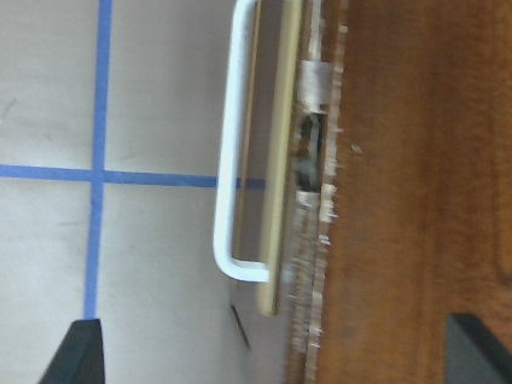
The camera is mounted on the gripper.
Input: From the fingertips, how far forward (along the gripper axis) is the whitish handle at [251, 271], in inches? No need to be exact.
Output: 6 inches
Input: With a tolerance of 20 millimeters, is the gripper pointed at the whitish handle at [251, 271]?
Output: no
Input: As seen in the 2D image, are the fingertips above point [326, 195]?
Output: no
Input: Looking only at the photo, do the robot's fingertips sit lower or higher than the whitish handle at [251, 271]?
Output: lower
